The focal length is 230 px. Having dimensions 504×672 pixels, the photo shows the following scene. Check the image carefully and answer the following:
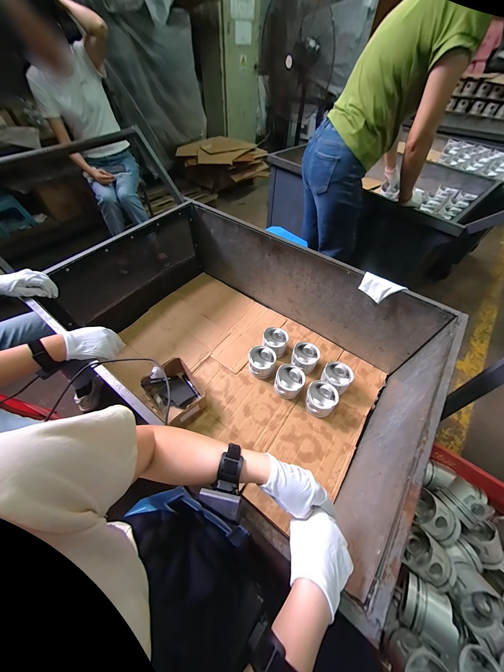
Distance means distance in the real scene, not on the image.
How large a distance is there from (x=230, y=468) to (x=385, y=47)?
4.013ft

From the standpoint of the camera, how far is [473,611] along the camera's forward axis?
58.4 centimetres

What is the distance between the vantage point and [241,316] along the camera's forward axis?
1.109m

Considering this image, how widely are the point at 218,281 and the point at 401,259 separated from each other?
0.958 meters

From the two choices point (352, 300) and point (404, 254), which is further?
point (404, 254)

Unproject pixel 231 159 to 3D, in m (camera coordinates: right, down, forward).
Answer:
(-0.197, -1.717, 2.215)

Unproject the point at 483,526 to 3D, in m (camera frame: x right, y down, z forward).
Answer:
(0.723, 0.593, 0.711)

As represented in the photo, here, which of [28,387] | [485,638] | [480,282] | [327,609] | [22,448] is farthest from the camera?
[480,282]

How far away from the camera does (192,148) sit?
220.3cm

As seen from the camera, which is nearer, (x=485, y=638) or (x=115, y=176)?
(x=485, y=638)

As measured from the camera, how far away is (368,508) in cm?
47.1

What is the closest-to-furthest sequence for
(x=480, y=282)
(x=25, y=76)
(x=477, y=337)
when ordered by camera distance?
(x=25, y=76) < (x=477, y=337) < (x=480, y=282)

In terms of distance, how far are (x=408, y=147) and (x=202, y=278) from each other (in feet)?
3.325

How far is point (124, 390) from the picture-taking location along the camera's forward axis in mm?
486

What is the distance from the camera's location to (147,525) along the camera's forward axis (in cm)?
40.5

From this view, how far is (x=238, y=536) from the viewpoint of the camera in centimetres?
72.2

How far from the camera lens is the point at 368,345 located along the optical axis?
911 millimetres

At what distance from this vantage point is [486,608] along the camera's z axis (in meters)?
0.567

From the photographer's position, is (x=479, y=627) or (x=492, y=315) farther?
(x=492, y=315)

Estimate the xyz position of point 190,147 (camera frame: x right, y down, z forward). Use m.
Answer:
(-0.588, -1.815, 2.194)

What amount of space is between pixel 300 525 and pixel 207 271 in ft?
3.818

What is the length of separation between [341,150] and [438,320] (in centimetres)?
71.4

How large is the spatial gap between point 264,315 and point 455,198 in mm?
1358
